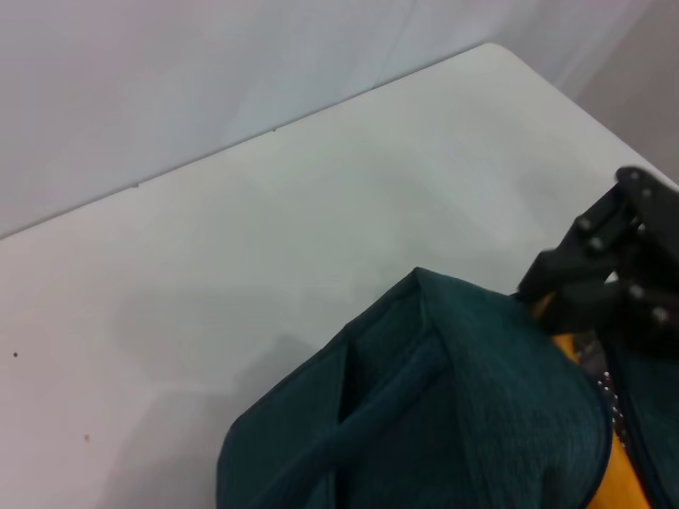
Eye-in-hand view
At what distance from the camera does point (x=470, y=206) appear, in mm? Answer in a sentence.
The distance between the camera and point (x=470, y=206) comes out to 549 mm.

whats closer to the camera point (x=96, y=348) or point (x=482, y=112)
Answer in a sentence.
Comparing point (x=96, y=348) and point (x=482, y=112), the smaller distance from the camera belongs to point (x=96, y=348).

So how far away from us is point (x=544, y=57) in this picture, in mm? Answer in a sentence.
From where the picture was taken, point (x=544, y=57) is about 973 mm away.

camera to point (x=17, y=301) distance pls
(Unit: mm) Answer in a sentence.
Point (x=17, y=301) appears at a camera distance of 351 mm.

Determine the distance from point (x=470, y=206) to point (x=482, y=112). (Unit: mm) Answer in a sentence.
A string stretched from point (x=470, y=206) to point (x=482, y=112) would measure 143 mm.

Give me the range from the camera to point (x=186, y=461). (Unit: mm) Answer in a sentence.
Point (x=186, y=461) sits 333 mm from the camera.

